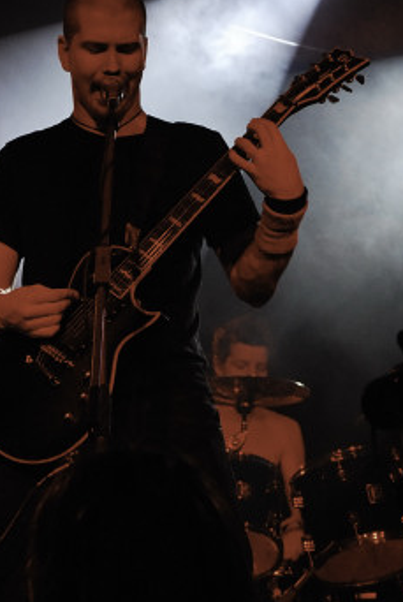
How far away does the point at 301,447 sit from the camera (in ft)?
22.6

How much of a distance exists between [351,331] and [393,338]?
0.28 meters

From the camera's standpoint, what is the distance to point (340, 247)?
7964 mm

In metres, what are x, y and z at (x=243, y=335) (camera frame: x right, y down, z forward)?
(0.25, 0.20, 7.09)

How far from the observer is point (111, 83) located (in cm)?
346

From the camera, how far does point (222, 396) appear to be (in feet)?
20.8

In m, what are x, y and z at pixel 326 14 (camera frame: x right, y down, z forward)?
(0.78, -1.79, 7.60)

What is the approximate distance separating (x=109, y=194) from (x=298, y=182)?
49 cm

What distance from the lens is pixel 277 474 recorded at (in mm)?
6128

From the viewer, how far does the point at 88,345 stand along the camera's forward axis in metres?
3.24

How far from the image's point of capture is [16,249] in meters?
3.56

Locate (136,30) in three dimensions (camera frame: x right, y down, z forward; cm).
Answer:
(-20, -81, 359)

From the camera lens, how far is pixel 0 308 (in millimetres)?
3209

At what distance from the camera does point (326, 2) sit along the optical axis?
24.9 ft

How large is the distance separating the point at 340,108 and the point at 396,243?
0.96 metres

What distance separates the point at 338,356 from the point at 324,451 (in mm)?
651

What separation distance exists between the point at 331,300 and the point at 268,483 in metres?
2.23
